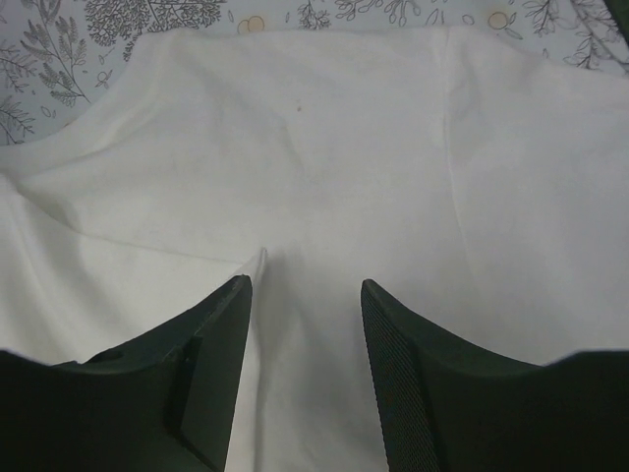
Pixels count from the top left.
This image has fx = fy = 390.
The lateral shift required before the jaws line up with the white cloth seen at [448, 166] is 7 centimeters right.
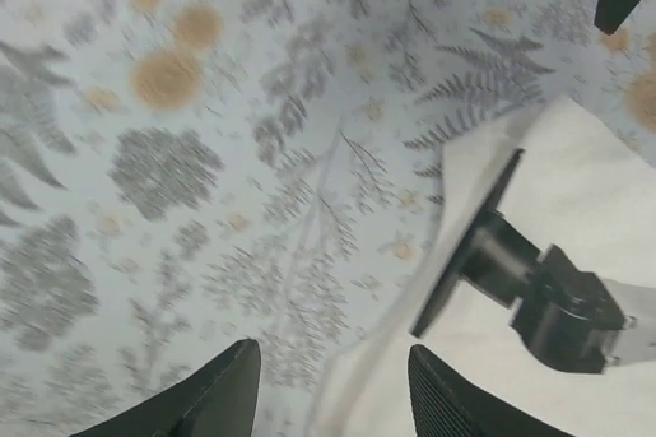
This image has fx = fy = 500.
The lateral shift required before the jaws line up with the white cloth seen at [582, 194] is 14 centimeters right.
